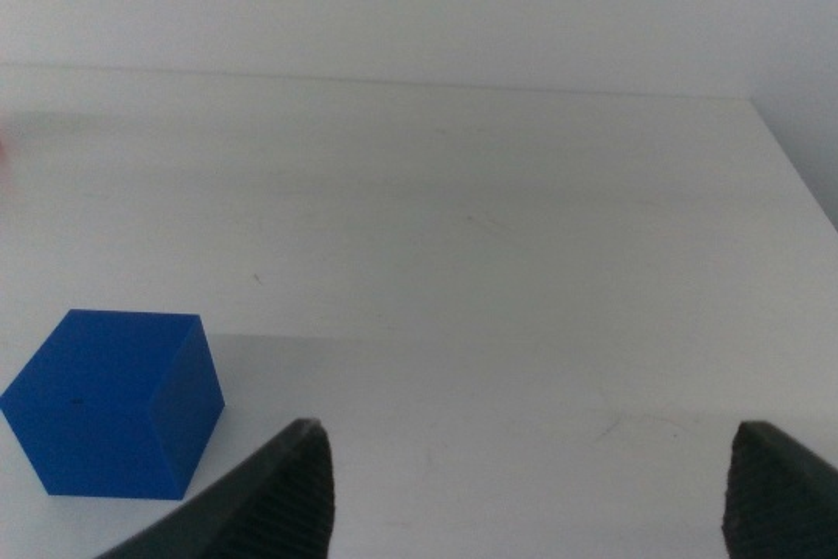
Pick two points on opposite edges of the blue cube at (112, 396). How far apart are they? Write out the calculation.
Actual size ~ 7.0 cm
Edge pixels: (108, 497), (116, 311)
Apparent size = sqrt((116 - 108)**2 + (497 - 311)**2) = 186 px
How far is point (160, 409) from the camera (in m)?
0.247
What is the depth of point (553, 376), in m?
0.332
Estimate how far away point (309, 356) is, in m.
0.337
